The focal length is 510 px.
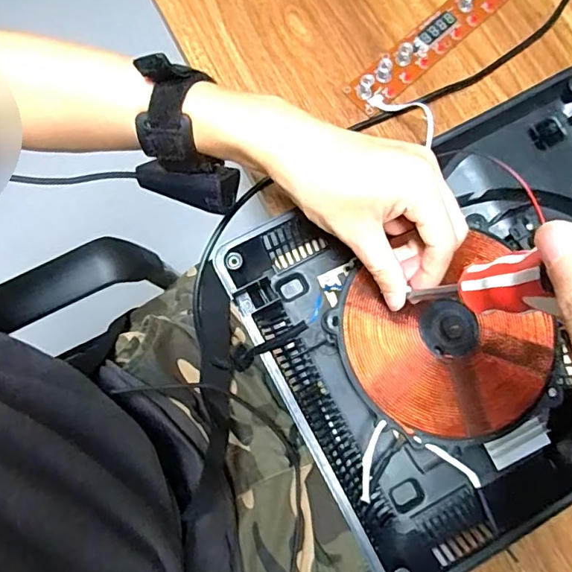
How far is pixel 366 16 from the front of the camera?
484 millimetres

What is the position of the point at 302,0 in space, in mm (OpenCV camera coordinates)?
(16, -279, 486)

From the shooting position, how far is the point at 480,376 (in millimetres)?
359

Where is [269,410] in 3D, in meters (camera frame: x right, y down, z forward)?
(-0.019, 0.138, 0.568)

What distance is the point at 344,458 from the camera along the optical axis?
379 mm

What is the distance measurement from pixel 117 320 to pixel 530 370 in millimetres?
490

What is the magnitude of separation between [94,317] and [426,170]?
490 millimetres

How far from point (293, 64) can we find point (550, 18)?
25.0cm

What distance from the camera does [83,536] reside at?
0.306 m

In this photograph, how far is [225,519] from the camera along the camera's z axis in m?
0.490

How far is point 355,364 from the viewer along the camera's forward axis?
1.188 feet

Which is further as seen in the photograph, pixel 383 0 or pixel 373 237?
pixel 383 0

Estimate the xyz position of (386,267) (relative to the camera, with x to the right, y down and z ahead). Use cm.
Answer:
(6.2, -1.2, 31.2)

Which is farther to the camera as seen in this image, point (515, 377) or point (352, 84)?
point (352, 84)

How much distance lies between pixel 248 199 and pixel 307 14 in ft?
0.648

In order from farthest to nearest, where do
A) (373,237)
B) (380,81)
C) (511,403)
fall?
(380,81) > (511,403) > (373,237)

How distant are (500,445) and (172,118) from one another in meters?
0.317

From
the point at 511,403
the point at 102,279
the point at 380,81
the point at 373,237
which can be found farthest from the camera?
the point at 102,279

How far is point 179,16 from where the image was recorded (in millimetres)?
485

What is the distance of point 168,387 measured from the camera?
535 mm

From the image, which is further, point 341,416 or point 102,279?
point 102,279

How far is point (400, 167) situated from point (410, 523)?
261mm

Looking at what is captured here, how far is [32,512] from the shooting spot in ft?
0.898
